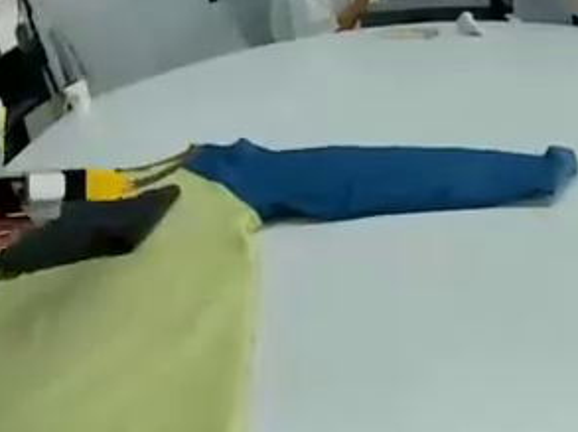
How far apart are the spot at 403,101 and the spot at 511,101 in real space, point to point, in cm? Estimated: 15.3 cm.
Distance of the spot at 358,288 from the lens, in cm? It's 27.3 cm away.
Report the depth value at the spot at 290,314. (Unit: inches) Around 10.5 in.
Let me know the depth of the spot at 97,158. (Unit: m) I'd estimate 0.652 m.
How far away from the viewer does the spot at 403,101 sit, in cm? I'd say 55.0 cm.
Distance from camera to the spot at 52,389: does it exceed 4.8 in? yes
